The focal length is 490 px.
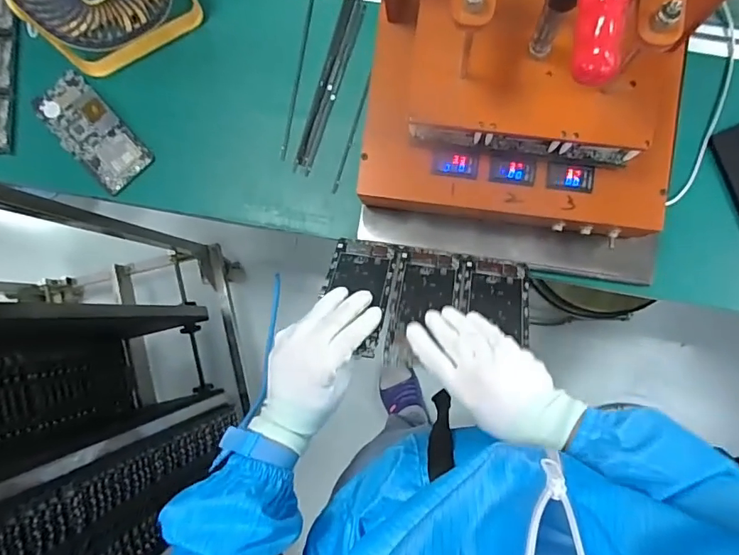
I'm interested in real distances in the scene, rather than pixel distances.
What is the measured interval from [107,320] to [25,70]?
560mm

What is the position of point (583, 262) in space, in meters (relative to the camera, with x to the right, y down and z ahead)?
(0.252, -0.017, 0.552)

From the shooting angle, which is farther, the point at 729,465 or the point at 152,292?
the point at 152,292

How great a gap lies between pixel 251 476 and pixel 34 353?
0.69 meters

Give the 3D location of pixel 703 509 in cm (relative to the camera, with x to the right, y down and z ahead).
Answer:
(23.4, 16.2, 31.8)

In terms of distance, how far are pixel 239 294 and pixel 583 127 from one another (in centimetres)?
108.6

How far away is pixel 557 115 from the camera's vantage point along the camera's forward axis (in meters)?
0.43

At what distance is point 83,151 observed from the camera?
0.63 meters

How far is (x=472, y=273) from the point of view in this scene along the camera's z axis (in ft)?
1.78

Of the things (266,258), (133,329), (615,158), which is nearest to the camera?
(615,158)

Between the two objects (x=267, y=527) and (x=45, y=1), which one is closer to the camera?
(x=267, y=527)

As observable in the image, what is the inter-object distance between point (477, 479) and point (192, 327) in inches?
40.23

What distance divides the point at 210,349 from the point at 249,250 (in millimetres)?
277

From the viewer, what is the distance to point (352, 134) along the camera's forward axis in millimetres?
607

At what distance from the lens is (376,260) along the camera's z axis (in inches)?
21.82

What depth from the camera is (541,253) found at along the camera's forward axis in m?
0.56

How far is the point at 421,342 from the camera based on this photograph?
0.48 meters

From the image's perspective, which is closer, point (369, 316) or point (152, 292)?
point (369, 316)

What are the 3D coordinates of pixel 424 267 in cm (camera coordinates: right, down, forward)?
(6.4, -1.0, 55.1)

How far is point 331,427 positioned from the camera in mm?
1209

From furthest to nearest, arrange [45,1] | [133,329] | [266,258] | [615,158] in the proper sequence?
1. [266,258]
2. [133,329]
3. [45,1]
4. [615,158]

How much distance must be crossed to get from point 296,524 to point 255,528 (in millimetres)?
50

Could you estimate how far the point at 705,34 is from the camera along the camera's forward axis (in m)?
0.59
